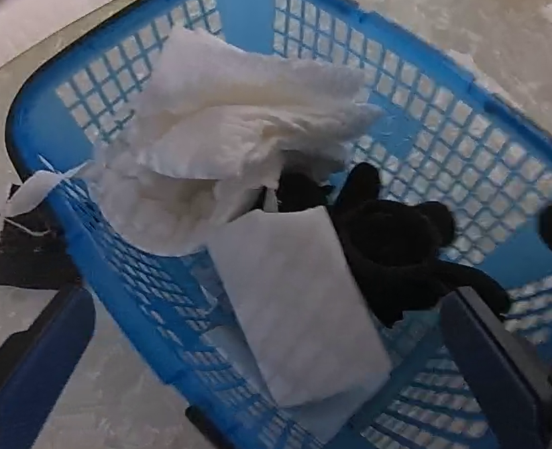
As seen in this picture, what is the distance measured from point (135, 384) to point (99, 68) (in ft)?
0.625

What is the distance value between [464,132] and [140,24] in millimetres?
182

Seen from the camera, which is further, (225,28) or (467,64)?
(467,64)

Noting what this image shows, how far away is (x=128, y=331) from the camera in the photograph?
134 millimetres

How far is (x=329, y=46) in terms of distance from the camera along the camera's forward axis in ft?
0.694

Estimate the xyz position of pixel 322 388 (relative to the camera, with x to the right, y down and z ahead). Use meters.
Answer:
(0.022, 0.077, 0.181)

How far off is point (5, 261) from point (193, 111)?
187mm

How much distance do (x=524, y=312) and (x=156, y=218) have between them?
201 mm

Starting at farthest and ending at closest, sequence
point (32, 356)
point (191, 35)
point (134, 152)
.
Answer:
point (134, 152)
point (191, 35)
point (32, 356)

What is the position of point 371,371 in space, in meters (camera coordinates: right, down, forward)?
(0.044, 0.069, 0.179)

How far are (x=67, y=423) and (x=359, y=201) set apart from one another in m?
0.234

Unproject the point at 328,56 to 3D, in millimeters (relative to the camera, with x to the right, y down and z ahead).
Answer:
(30, -94, 218)

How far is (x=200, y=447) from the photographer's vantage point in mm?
222

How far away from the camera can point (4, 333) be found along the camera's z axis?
245 mm

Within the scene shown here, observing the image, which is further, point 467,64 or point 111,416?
point 467,64

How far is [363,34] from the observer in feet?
0.619

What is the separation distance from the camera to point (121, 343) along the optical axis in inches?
9.71

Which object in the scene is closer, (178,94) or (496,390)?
(496,390)

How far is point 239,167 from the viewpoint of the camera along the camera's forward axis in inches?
7.20

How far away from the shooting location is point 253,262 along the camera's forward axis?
0.638ft

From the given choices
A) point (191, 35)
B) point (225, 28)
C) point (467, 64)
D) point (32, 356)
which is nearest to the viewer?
point (32, 356)

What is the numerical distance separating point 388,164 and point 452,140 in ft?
0.155

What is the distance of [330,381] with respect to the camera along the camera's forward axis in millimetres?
181
